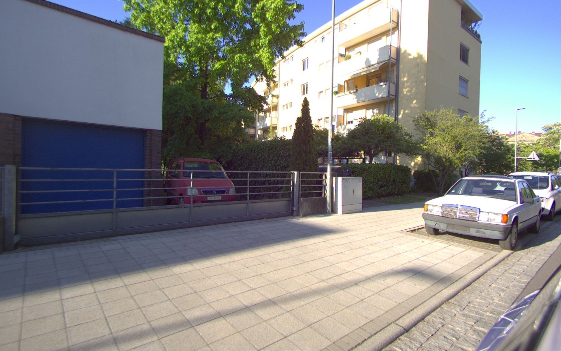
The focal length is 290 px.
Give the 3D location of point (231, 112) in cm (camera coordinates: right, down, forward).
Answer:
(-198, -252, 1265)

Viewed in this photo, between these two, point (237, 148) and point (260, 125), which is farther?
point (260, 125)

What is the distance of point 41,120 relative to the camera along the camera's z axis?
23.1ft

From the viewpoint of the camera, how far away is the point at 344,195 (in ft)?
29.0

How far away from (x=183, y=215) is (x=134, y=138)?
347 cm

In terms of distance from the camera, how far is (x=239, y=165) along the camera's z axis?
1284cm

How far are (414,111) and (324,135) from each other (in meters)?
8.85

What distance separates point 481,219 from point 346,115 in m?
22.2

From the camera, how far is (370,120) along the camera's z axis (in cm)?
1274

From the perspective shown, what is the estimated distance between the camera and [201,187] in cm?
812

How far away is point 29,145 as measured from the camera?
22.6 feet

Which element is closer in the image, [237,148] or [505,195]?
[505,195]

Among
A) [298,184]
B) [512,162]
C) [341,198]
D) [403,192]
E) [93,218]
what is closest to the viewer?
[93,218]

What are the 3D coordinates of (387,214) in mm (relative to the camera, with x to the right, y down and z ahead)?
(3359, 1235, 8834)

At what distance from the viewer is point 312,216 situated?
8.03 m

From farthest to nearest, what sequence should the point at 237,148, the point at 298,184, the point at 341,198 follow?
the point at 237,148
the point at 341,198
the point at 298,184

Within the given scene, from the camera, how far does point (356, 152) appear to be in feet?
56.9

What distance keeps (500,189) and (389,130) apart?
19.8 ft

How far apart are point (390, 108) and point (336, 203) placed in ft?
59.1

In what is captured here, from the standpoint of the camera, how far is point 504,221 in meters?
5.49

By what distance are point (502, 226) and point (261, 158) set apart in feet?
25.7

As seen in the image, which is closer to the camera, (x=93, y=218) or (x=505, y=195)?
(x=93, y=218)

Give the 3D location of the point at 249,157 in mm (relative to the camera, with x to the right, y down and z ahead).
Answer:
(-1095, -579, 11911)
